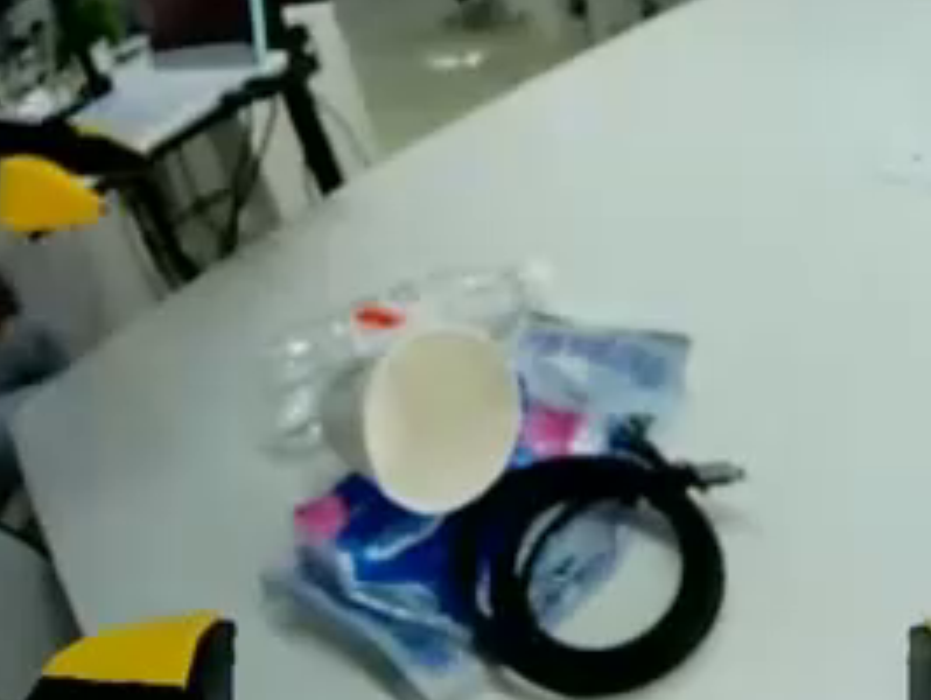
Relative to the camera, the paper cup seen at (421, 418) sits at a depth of 0.278 m.
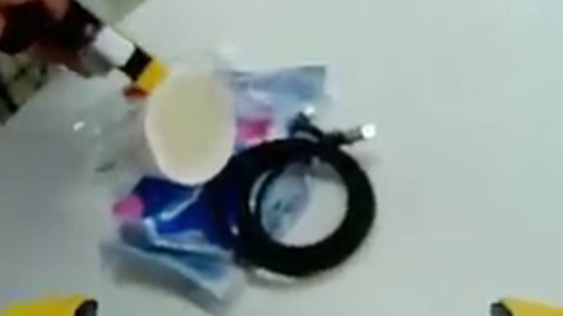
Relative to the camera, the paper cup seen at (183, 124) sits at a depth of 0.286 m.
